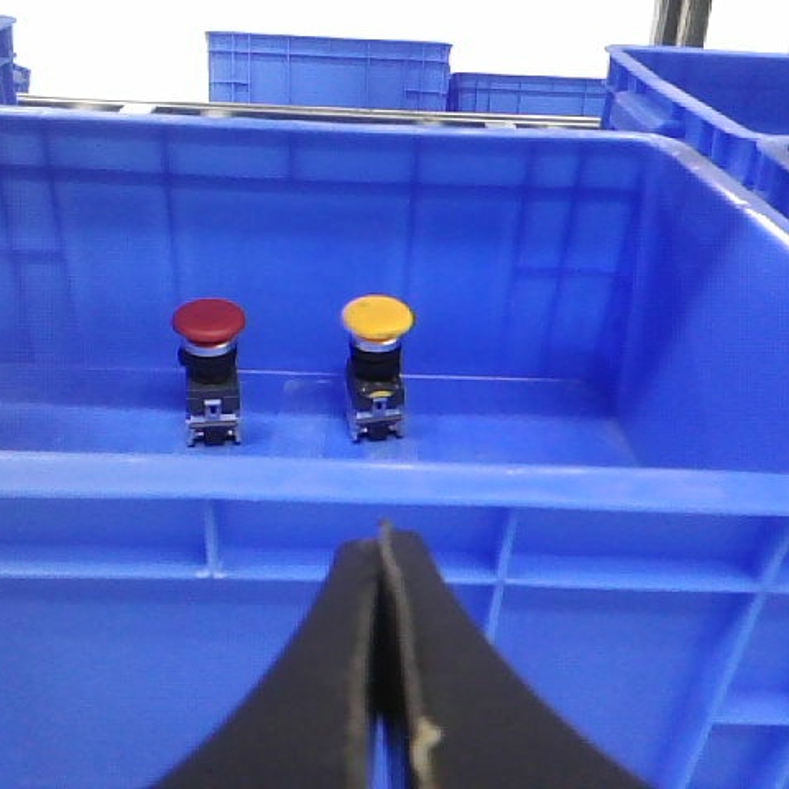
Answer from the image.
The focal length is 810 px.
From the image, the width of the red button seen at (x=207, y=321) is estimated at 3.6 centimetres.
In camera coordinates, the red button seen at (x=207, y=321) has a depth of 42.4 centimetres.
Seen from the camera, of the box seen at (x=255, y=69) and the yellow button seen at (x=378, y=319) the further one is the box.
